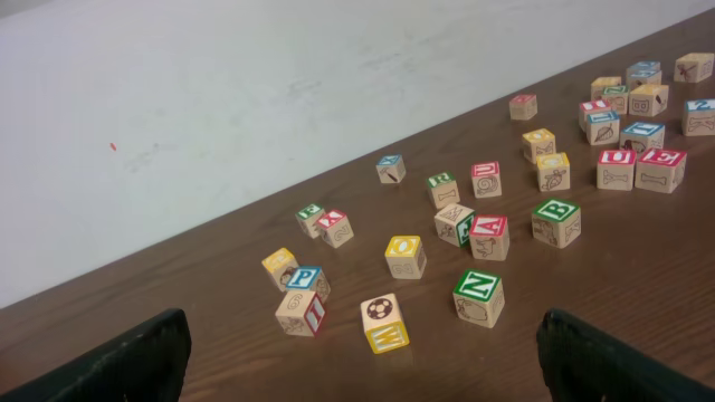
After a left-right flip of the image, is the red-faced cube located at (617, 161) to the left or right of the block located at (383, 323)?
left

Which way in the image should the block located at (383, 323) be dragged so it ends up nearer the red-faced cube located at (617, 161), left or right?
right

